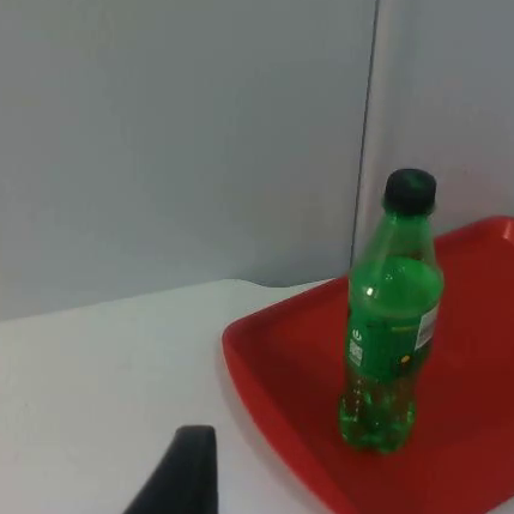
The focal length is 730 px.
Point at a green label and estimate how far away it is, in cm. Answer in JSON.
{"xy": [385, 349], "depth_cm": 49.0}
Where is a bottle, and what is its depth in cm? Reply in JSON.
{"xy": [395, 278], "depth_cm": 46.1}
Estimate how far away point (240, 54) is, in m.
0.572
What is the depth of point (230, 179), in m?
0.655
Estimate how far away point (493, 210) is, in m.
0.774
